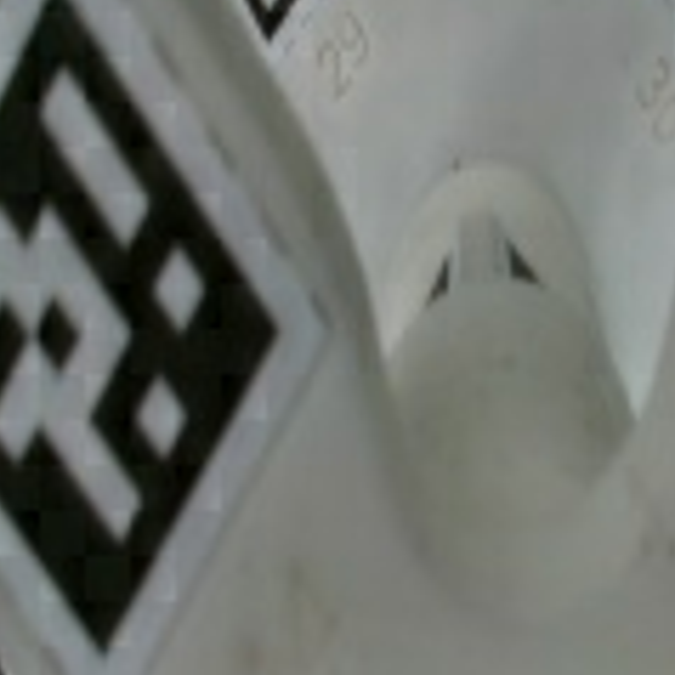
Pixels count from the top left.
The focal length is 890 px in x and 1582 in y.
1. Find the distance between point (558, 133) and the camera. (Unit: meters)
about 0.169 meters
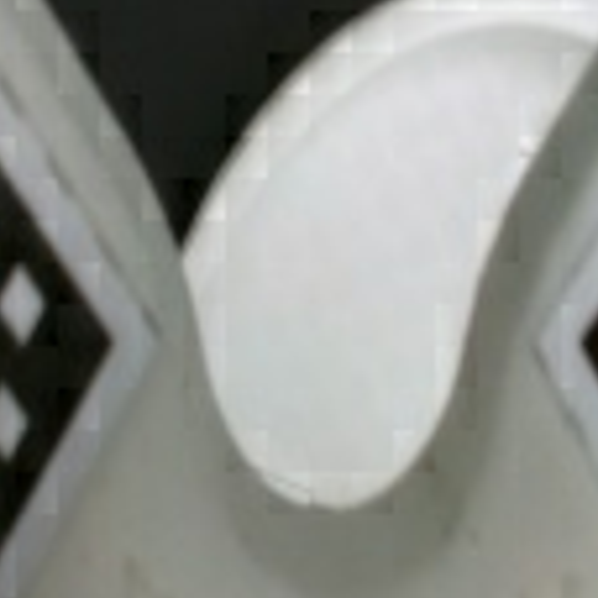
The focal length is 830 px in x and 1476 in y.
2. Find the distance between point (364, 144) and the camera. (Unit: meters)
about 0.211 meters
